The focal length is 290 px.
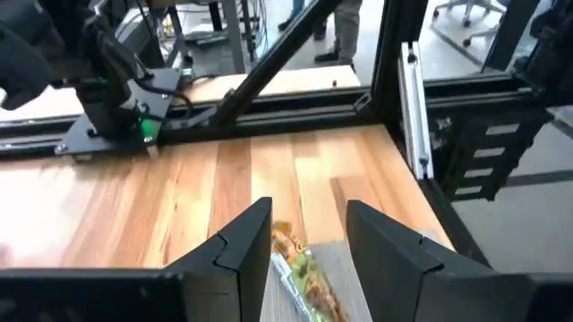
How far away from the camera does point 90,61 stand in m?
0.30

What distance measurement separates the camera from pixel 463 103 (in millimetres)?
384

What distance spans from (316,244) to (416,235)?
20.4 centimetres

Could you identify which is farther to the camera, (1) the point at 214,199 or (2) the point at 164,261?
(1) the point at 214,199

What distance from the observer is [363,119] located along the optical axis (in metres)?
0.39

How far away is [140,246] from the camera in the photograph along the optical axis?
11.18 inches

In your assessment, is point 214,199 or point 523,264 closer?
point 214,199

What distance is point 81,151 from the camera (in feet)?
1.19

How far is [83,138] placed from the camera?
378mm

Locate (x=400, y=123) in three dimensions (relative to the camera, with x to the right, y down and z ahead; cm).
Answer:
(15.2, -5.4, 39.3)

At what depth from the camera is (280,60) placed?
328 millimetres

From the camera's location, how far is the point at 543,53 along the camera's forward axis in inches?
14.62

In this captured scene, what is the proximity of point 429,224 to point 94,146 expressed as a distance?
402 millimetres

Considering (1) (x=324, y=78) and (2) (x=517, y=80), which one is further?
(1) (x=324, y=78)

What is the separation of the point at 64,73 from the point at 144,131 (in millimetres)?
102

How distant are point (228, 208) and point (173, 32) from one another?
2.20 m

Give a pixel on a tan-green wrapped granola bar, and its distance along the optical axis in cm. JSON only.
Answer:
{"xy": [303, 272], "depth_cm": 22.3}

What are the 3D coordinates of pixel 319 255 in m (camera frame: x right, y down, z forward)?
(0.028, 0.083, 0.263)
